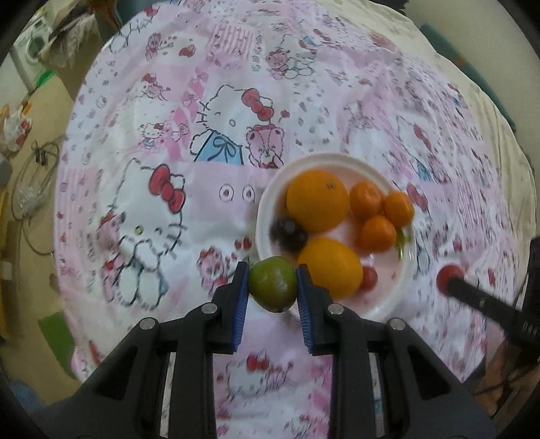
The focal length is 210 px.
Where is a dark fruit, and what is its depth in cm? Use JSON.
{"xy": [288, 232], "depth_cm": 18.3}
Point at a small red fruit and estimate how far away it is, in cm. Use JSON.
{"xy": [369, 278], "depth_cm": 19.1}
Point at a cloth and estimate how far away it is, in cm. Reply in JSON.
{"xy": [215, 141], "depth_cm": 20.9}
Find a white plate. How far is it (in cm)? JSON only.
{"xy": [267, 216], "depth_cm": 19.1}
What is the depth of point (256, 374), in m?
0.150
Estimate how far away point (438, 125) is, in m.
0.328
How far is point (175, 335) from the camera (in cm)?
6.4
